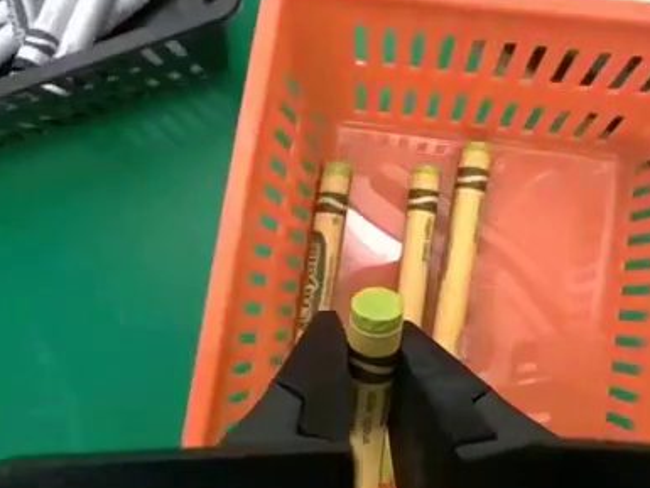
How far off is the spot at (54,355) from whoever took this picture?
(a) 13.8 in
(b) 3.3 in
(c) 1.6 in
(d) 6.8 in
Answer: (d)
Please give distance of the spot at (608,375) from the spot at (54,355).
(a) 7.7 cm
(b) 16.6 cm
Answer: (b)
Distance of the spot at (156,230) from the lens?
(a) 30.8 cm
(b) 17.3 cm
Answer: (b)
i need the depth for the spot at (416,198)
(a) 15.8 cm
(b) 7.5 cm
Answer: (a)
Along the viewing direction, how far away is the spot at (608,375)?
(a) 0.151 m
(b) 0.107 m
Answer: (a)
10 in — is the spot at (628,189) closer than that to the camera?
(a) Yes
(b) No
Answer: (a)
